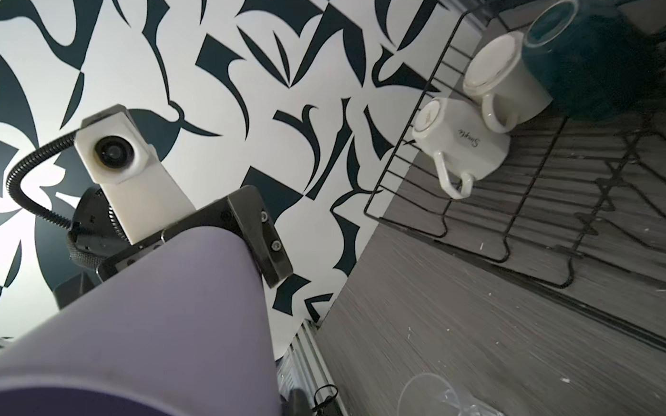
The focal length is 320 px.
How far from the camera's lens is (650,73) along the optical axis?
1.172 feet

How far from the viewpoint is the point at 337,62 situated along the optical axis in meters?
0.643

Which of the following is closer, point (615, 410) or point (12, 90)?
point (615, 410)

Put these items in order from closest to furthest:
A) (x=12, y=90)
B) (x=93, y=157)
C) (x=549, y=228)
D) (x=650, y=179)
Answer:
(x=93, y=157), (x=650, y=179), (x=549, y=228), (x=12, y=90)

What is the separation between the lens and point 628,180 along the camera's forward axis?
381mm

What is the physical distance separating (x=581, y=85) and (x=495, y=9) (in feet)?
1.327

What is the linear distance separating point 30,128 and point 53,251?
0.212 m

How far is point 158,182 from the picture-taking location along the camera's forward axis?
0.200m

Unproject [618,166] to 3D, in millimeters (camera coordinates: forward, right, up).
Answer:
(376, 283, 38)

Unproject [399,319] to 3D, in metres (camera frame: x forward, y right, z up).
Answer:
(0.545, 0.105, -0.172)

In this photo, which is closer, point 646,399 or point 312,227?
point 646,399

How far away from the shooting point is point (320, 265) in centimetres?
73.8

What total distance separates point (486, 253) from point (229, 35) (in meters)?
0.532

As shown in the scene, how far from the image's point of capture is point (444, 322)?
479mm

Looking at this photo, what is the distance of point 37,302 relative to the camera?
0.543 meters

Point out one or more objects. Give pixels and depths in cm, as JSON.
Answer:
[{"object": "dish rack", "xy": [537, 210], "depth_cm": 44.1}]

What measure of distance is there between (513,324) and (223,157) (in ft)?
1.699

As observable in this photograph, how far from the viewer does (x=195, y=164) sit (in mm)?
592
